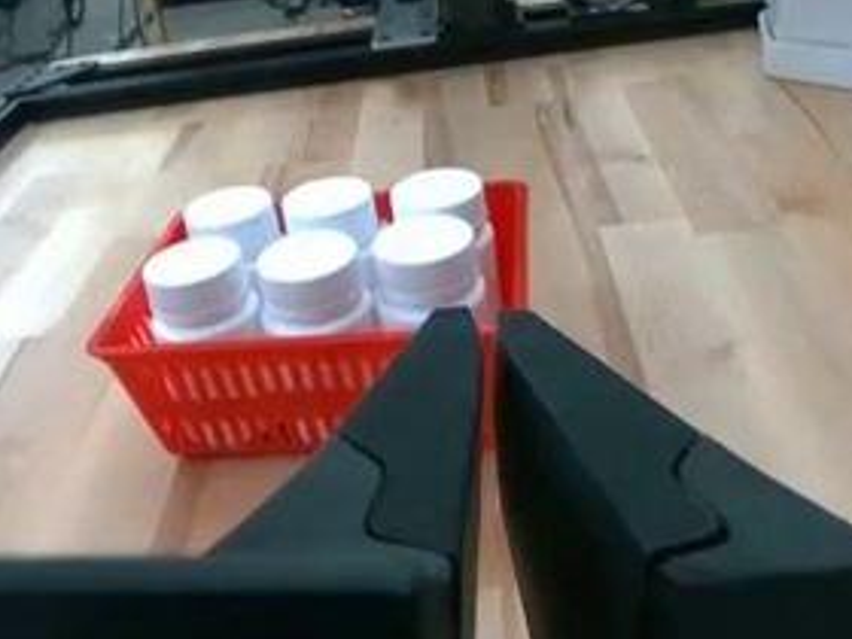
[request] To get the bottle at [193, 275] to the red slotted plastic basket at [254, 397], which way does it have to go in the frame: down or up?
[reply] down
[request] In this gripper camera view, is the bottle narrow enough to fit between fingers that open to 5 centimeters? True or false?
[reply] True.
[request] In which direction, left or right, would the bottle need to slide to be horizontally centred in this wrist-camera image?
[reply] right
